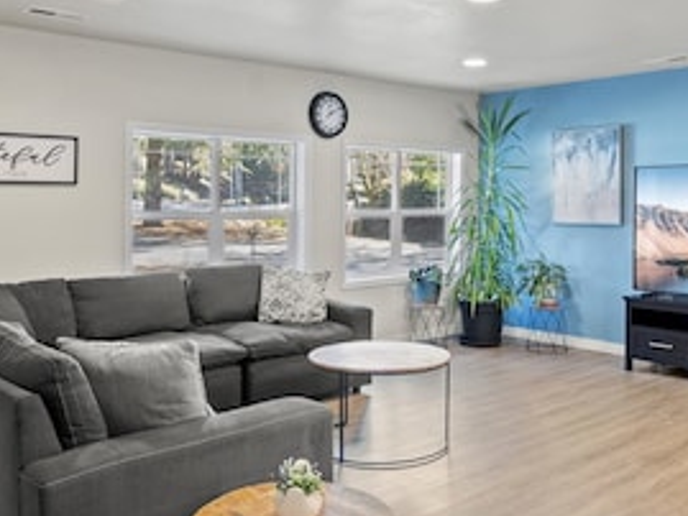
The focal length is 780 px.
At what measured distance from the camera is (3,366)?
249 cm

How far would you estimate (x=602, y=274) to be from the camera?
675cm

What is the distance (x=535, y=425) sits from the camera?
15.1 feet

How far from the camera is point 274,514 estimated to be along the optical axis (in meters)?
2.23

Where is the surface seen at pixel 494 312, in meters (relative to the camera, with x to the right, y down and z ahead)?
(1.36, 0.48, 6.99)

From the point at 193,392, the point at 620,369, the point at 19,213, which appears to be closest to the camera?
the point at 193,392

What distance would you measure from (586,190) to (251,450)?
498 cm

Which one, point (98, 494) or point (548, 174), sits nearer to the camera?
point (98, 494)

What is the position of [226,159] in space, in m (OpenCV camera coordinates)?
(-0.90, -0.76, 5.96)

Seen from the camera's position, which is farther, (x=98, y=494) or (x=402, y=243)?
(x=402, y=243)

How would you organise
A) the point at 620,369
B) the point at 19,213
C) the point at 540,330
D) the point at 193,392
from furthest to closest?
the point at 540,330
the point at 620,369
the point at 19,213
the point at 193,392

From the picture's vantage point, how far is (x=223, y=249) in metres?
6.03

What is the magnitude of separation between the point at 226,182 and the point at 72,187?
1.24m

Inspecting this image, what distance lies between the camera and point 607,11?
4.26m

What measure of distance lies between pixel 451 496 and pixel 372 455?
63 cm

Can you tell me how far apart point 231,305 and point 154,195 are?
3.34 feet

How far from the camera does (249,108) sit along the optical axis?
19.4ft

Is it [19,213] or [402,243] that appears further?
[402,243]

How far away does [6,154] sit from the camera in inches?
188

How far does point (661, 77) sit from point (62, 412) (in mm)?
5493

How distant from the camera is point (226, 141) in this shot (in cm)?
594

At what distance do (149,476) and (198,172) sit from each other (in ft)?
12.4

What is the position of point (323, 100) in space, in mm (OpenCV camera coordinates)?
(-164, -1290, 6294)
